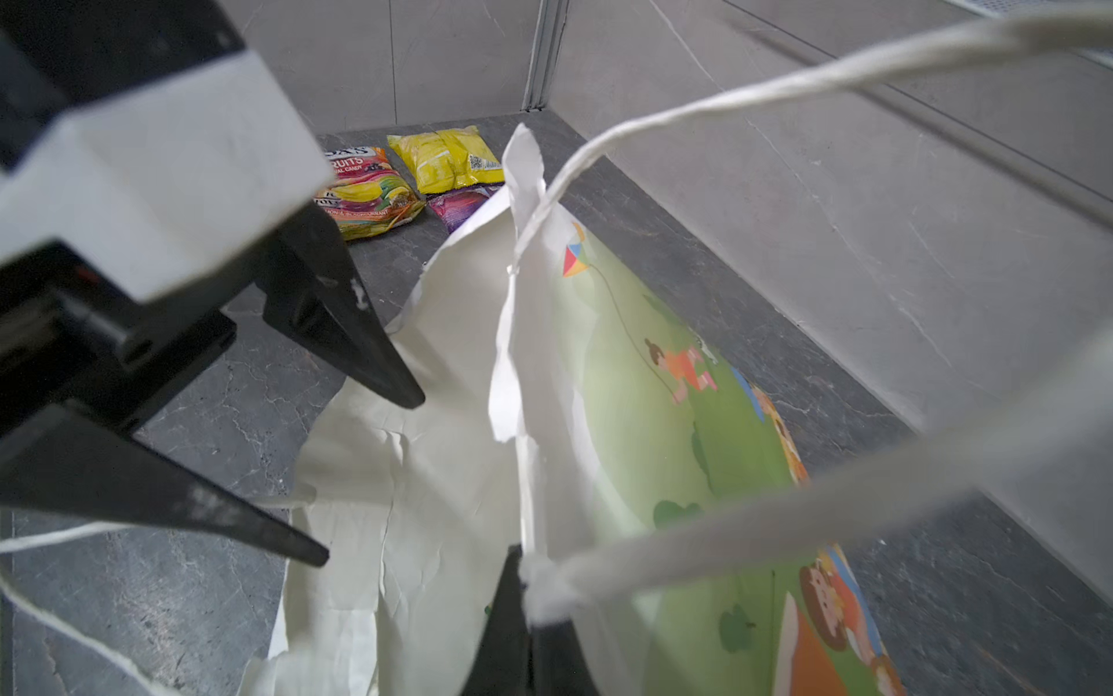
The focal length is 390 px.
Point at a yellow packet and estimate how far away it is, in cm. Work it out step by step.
Pixel: (450, 160)
Opposite edges: (442, 130), (449, 190)
Apparent size = sqrt((449 - 442)^2 + (190 - 130)^2) = 60 px
True size: about 8.0 cm
Distance = focal length * true size / apparent size = 390 * 8.0 / 60 = 52.0 cm
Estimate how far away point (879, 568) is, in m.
0.331
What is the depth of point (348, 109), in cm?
61.1
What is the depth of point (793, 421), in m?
0.405
